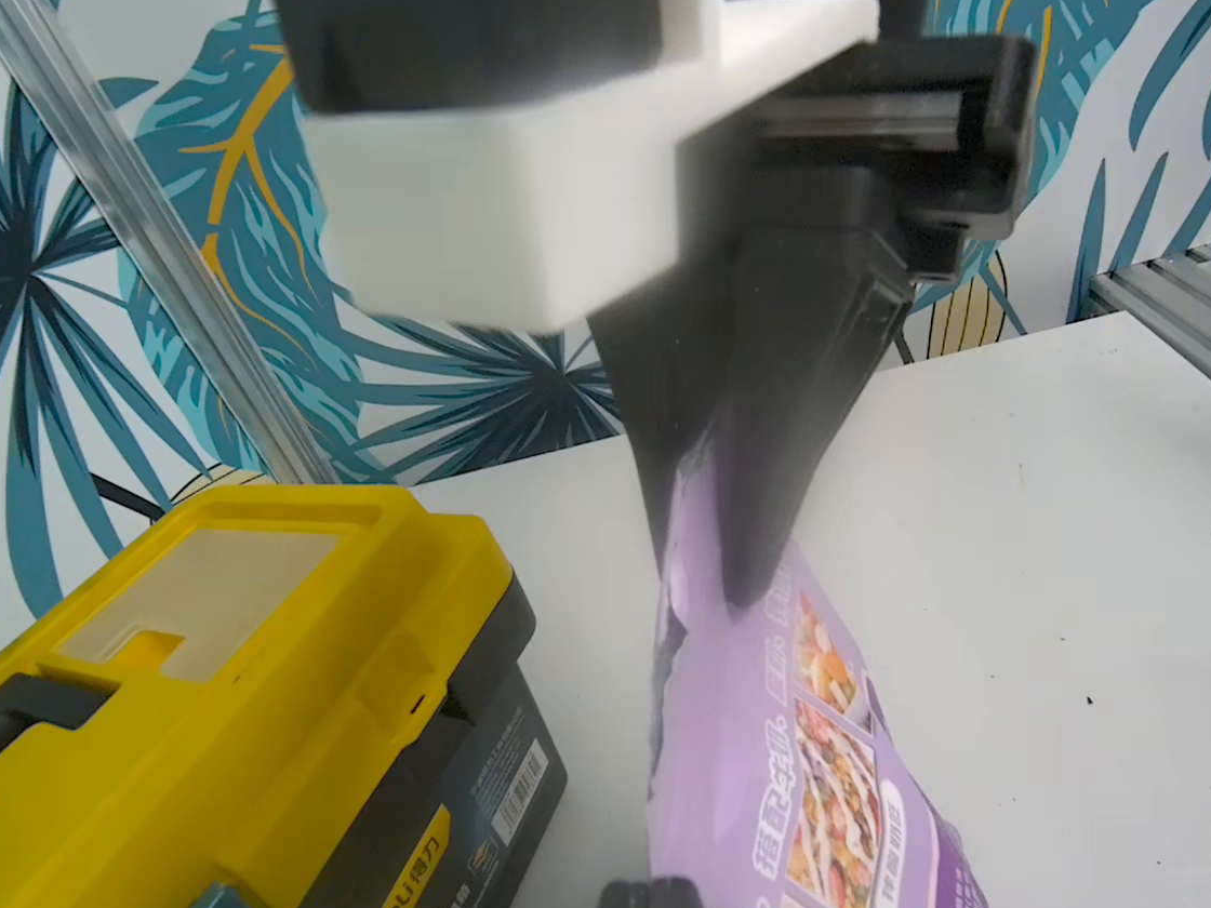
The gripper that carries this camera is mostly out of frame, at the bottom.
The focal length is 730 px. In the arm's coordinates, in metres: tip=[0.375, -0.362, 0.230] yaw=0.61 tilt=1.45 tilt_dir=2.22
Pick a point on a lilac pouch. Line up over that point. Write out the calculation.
Lilac pouch: pixel (844, 862)
Where the gripper would land: below the image
Gap right in the image ≈ 0.025 m
Gap up in the image ≈ 0.035 m
Image right, in the arm's axes = (cos(yaw), sin(yaw)) = (cos(0.61), sin(0.61)) = (0.820, 0.573)
Image up, in the arm's axes = (-sin(yaw), cos(yaw)) = (-0.573, 0.820)
Move = gap right · image right + gap up · image up = 0.025 · (0.820, 0.573) + 0.035 · (-0.573, 0.820) = (0.000, 0.043) m
Goal = tip + move = (0.375, -0.362) + (0.000, 0.043) = (0.375, -0.319) m
Distance to move = √(0.000² + 0.043²) = 0.043 m
Lined up already (within 0.02 m)? 0.043 ≥ 0.02, so no
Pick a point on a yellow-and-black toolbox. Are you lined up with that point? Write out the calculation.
Yellow-and-black toolbox: pixel (58, 806)
Where the gripper would land: below the image
Gap right in the image ≈ -0.185 m
Gap up in the image ≈ 0.072 m
Image right, in the arm's axes = (cos(yaw), sin(yaw)) = (cos(0.61), sin(0.61)) = (0.820, 0.573)
Image up, in the arm's axes = (-sin(yaw), cos(yaw)) = (-0.573, 0.820)
Move = gap right · image right + gap up · image up = -0.185 · (0.820, 0.573) + 0.072 · (-0.573, 0.820) = (-0.193, -0.047) m
Goal = tip + move = (0.375, -0.362) + (-0.193, -0.047) = (0.182, -0.409) m
Distance to move = √((-0.193)² + (-0.047)²) = 0.199 m
Lined up (within 0.02 m)? 0.199 ≥ 0.02, so no
